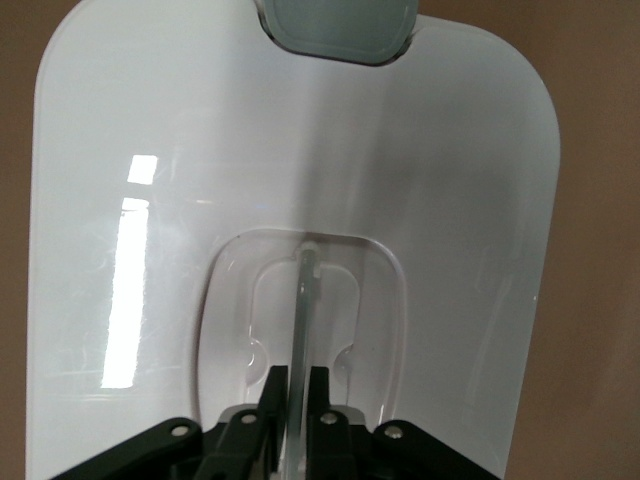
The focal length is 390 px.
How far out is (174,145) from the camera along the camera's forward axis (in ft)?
0.536

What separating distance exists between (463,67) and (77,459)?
0.252 meters

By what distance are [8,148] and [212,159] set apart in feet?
0.260

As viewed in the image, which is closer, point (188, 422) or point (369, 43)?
point (188, 422)

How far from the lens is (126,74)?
155 millimetres

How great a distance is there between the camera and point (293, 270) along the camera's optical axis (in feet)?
0.585

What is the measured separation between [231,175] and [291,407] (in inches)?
3.86

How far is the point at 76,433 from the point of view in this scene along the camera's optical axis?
176mm

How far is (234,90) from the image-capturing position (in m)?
0.161

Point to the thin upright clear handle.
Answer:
(305, 330)

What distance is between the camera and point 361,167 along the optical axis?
0.175m

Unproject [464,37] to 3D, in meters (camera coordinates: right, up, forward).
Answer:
(0.063, 0.091, 0.170)

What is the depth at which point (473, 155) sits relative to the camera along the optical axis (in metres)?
0.180

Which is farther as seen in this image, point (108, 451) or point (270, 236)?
point (270, 236)

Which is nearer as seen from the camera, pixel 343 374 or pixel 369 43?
pixel 369 43

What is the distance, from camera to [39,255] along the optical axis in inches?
6.38

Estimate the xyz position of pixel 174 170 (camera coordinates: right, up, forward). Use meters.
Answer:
(-0.064, 0.032, 0.166)
